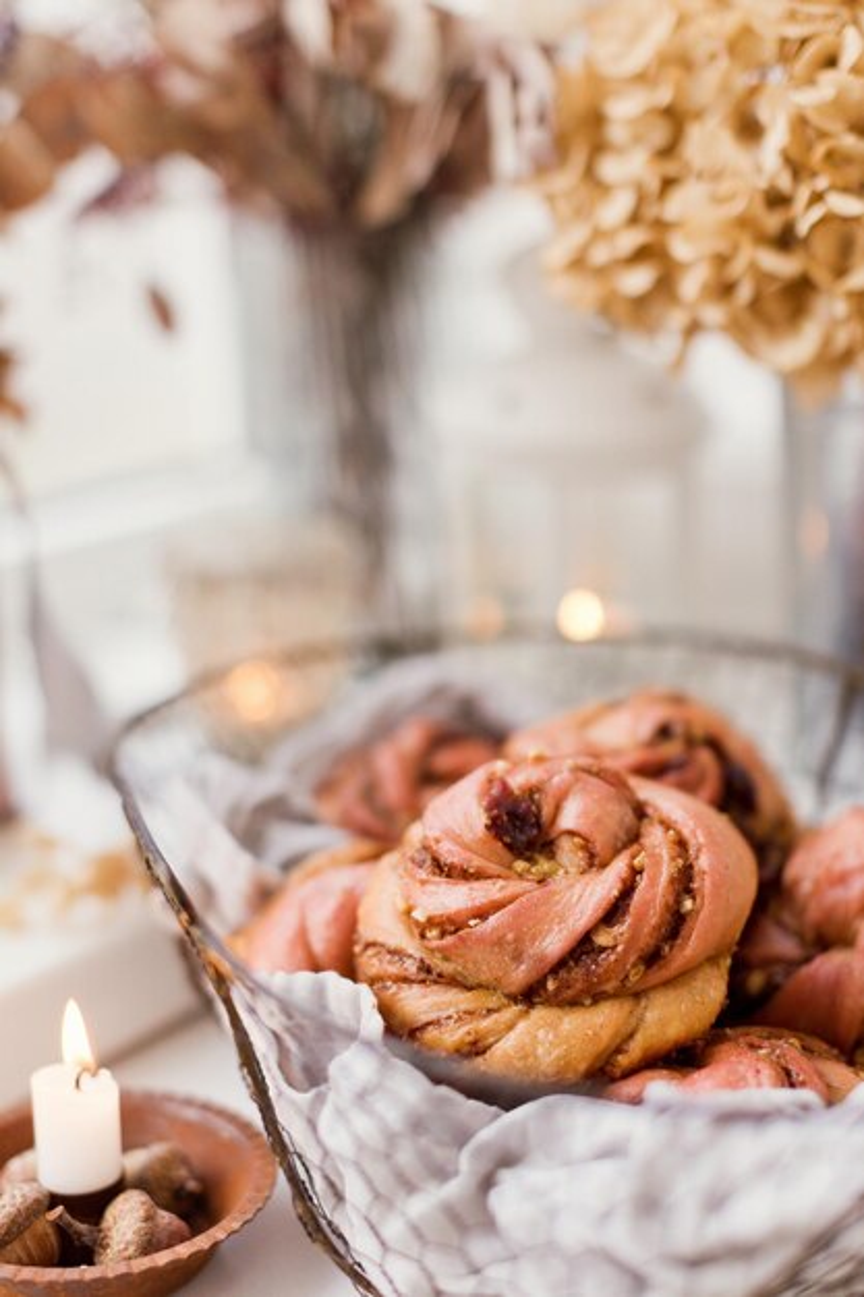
the acorn seen at (125,1229) distance from viewpoint	617 millimeters.
front-most of the spot at pixel (574,978), the tall glass vase seen at (347,398)	The spot at pixel (574,978).
depth order the spot at pixel (386,67) vs the lit candle seen at (75,1117) - farther	The spot at pixel (386,67).
